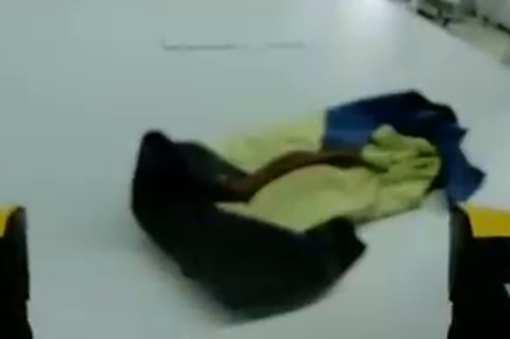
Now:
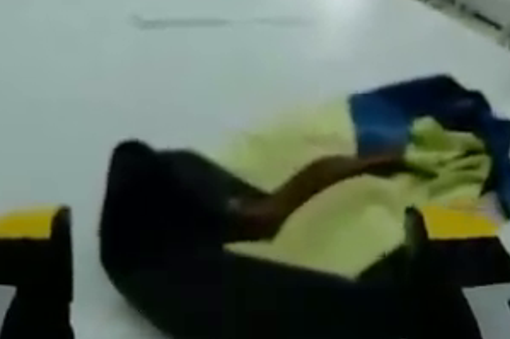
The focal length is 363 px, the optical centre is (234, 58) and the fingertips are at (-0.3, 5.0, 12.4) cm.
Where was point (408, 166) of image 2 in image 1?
[365, 161]
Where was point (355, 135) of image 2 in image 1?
[321, 137]
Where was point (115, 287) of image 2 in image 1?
[140, 227]
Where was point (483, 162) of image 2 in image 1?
[433, 163]
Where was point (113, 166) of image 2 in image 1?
[142, 147]
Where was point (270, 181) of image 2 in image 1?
[252, 165]
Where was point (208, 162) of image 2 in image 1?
[208, 150]
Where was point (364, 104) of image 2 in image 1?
[338, 114]
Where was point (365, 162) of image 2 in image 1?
[324, 156]
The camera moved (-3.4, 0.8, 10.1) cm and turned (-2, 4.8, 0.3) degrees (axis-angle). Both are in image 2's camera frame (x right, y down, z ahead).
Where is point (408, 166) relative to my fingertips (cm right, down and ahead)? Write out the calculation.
Match in image 1: (365, 161)
Lens distortion: too large to triangulate
Depth by eye ≈ 25.0 cm
Right of the camera ≈ 13.5 cm
Down from the camera ≈ 8.4 cm
From the fingertips = (right, down, depth) - fingertips = (13.5, 8.4, 25.0) - (-0.3, 5.0, 12.4) = (13.8, 3.4, 12.6) cm
Between the fingers? no
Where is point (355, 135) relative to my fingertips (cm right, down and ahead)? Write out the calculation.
Match in image 1: (321, 137)
Lens distortion: small
Corrected for the turn = (321, 137) rotated by (2, -4.8, -0.3) degrees = (289, 122)
Parallax in x = 289 - 355 = -66 px
Pixels from centre = 289 - 234 = 55 px
Depth = (focal length × move right - pixels from centre × move ahead) / parallax = (363 × (-3.4) - 55 × 10.1) / (-66) = (-1234.2 - 555.5) / (-66) = -1789.7 / (-66) = 27.1 cm
Right of the camera ≈ 9.6 cm
Down from the camera ≈ 6.1 cm
From the fingertips = (right, down, depth) - fingertips = (9.6, 6.1, 27.1) - (-0.3, 5.0, 12.4) = (9.9, 1.1, 14.7) cm
Between the fingers? no
